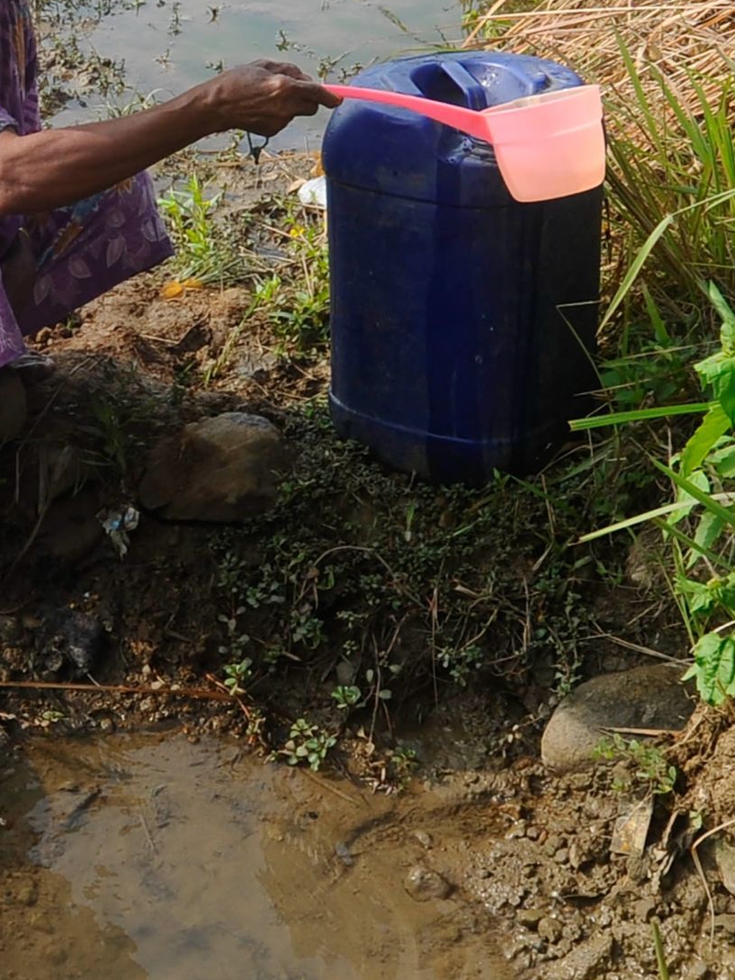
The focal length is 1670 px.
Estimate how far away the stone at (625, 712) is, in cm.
293.6
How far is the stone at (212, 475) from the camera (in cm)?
335.4
